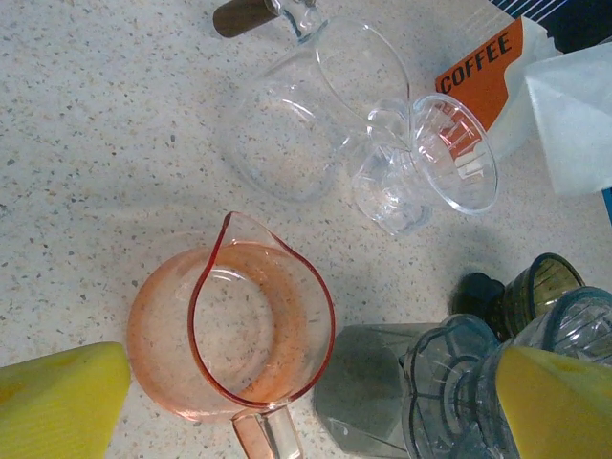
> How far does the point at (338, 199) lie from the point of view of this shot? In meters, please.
Looks like 0.327 meters.
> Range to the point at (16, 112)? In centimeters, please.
21.9 centimeters or so.
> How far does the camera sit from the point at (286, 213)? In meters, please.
Looks like 0.296 meters.
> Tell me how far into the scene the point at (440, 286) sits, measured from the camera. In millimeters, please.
The camera is 364 millimeters from the point at (440, 286).
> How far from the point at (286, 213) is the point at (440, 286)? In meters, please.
Close to 0.176 meters.
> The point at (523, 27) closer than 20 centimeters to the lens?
No
